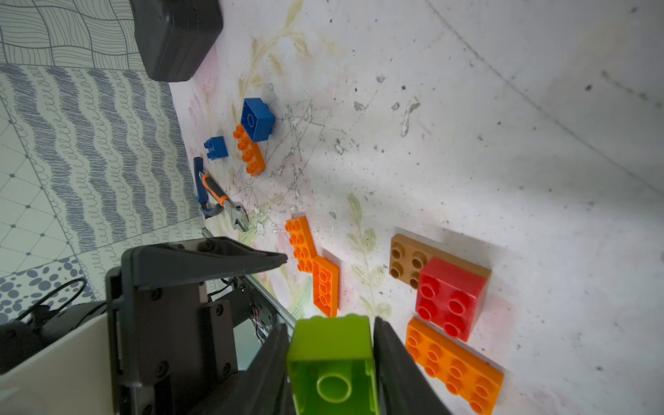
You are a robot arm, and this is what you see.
the surface at [481, 393] camera depth = 15.2 centimeters
depth at the wavy-patterned wall at [89, 143] = 49.2 centimeters
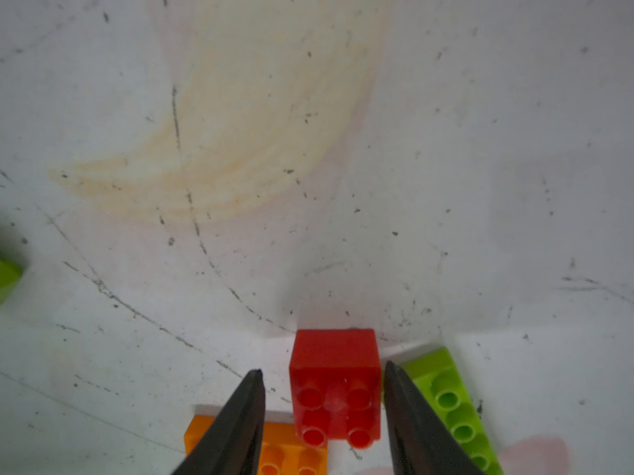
the surface at [119, 150] camera depth = 9.5 centimeters
depth at the surface at [535, 162] = 8.5 centimeters
